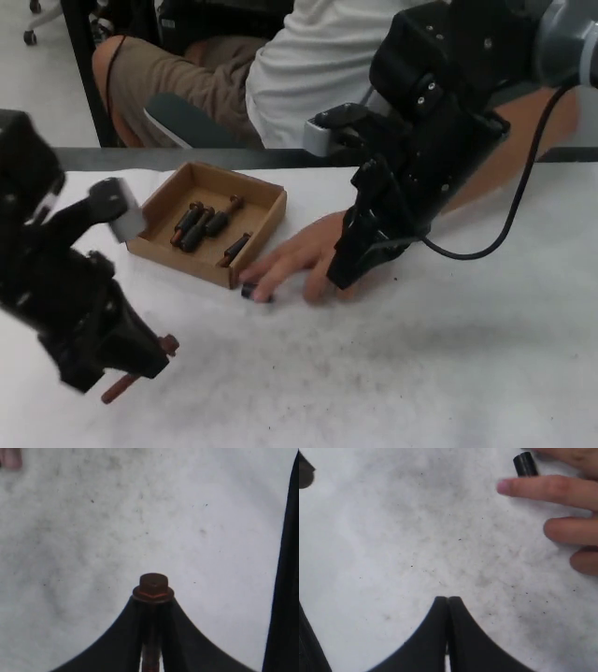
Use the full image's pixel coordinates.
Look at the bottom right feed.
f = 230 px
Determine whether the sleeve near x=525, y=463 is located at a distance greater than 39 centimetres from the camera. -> Nope
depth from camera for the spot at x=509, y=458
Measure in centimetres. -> 24.5 centimetres
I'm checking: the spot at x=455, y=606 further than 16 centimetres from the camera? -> Nope
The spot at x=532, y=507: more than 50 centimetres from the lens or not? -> Nope
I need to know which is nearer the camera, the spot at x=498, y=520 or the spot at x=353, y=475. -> The spot at x=498, y=520
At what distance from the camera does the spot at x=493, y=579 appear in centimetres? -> 24.8 centimetres
